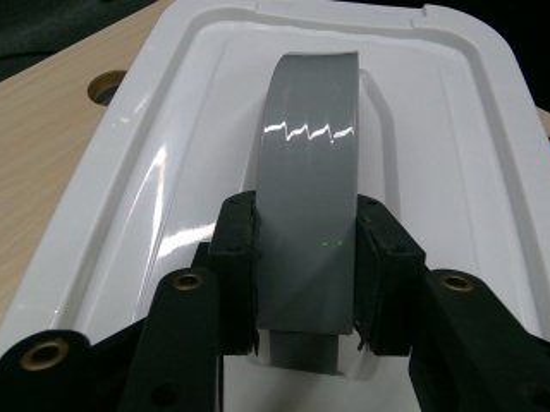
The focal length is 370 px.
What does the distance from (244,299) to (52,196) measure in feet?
0.852

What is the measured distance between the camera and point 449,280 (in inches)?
2.84

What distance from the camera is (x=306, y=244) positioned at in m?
0.095

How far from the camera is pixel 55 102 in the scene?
1.083ft

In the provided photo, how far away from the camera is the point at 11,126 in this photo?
0.312 m

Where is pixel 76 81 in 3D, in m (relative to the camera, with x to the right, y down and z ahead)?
(-0.187, -0.117, 0.346)

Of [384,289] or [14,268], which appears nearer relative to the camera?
[384,289]

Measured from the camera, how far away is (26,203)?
0.273 m

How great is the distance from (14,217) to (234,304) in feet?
0.863

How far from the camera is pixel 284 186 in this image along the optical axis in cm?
9.8

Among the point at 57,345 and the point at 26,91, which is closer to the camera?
the point at 57,345

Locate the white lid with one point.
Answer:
[164, 172]

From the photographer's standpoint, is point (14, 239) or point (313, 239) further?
point (14, 239)

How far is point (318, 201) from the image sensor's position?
97mm

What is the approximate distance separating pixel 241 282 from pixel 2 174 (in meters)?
0.297

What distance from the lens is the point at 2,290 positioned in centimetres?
23.7

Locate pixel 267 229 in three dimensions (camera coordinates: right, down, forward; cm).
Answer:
(-0.2, 0.6, 9.6)

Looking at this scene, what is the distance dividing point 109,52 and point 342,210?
14.38 inches
